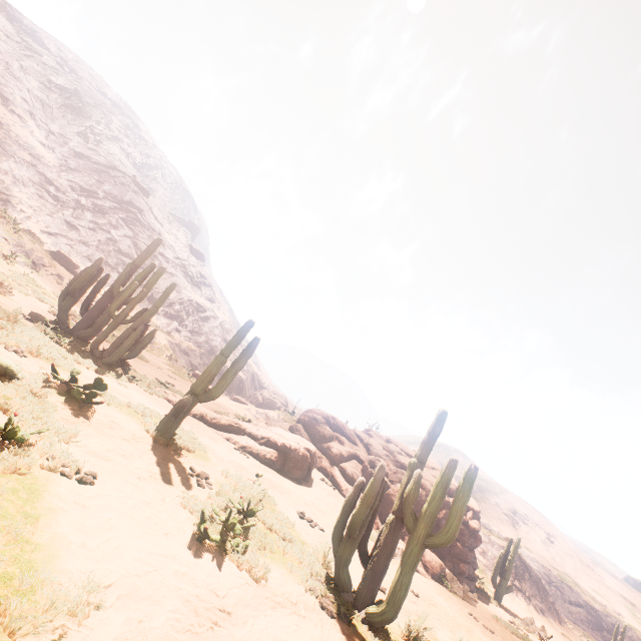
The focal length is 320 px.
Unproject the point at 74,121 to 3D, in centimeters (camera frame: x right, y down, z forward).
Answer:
(-4565, -3691, 5950)

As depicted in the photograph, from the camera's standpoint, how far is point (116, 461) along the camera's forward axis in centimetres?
522

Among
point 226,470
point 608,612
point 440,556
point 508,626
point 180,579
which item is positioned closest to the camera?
point 180,579

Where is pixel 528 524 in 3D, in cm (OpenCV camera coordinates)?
(3852, 3778, 5941)

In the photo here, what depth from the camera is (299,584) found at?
201 inches

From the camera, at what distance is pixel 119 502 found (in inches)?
165

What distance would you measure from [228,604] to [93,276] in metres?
14.0

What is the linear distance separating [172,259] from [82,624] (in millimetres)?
54591

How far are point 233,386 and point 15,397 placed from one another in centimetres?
4120

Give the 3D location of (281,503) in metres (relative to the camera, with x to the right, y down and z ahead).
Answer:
(-1.08, 5.11, 8.96)

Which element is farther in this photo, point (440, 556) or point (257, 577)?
point (440, 556)

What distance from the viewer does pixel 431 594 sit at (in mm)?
9695

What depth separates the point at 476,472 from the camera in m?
5.62

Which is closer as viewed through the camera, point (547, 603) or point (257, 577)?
point (257, 577)

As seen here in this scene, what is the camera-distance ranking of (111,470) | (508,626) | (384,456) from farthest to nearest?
(384,456)
(508,626)
(111,470)

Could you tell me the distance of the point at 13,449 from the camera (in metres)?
3.70

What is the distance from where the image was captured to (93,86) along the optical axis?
2790 inches

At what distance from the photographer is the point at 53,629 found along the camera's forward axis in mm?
2170

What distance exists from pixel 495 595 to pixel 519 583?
1135 centimetres

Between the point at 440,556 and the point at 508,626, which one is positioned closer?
the point at 508,626

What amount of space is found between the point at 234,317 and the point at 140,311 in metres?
64.3

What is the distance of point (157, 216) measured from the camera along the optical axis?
5788 cm

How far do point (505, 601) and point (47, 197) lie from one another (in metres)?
58.7
